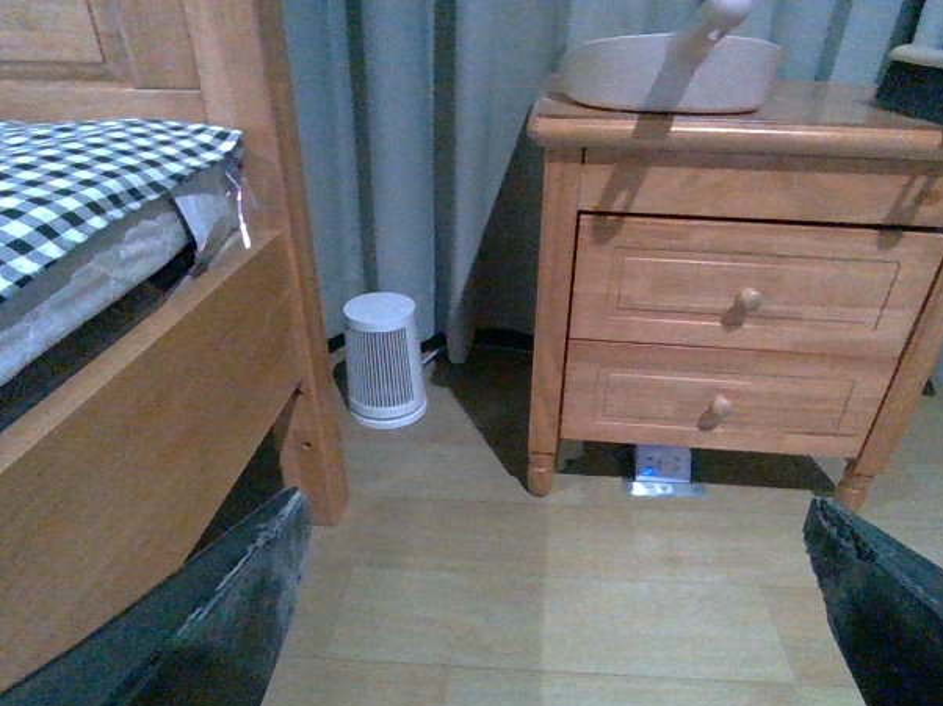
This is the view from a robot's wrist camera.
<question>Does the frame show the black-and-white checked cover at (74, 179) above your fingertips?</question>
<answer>yes</answer>
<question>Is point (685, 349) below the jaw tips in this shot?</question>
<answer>no</answer>
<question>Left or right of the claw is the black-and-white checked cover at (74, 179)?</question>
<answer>left</answer>
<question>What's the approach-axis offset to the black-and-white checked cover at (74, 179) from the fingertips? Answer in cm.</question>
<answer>33.7</answer>
